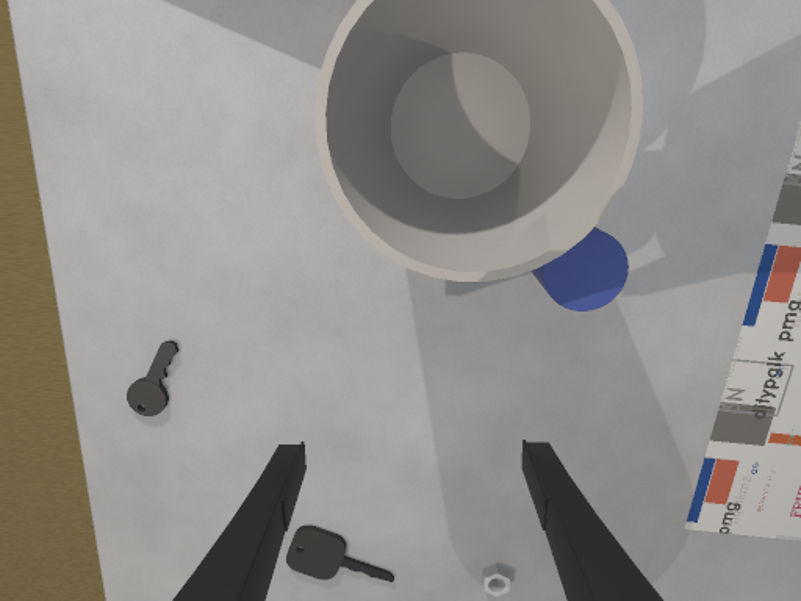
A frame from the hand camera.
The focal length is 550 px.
From the lens, the cup at 477,129 is about 218mm away.
The axial distance from the jaws to point 287,360 is 98mm.
The side of the gripper that the key at 326,556 is on is the left.
Seen from the wrist camera, the key at 152,384 is offset from the fingertips by 121mm to the left.
To be in line with the nut at 496,586, the fingertips should slide 44mm to the right.
The fingertips would draw even with the cylinder at 585,273 after a forward move of 52mm.
Compared with the jaws, the cylinder at 585,273 is off to the right.
For alignment with the cup at 477,129, the direction of travel is right.
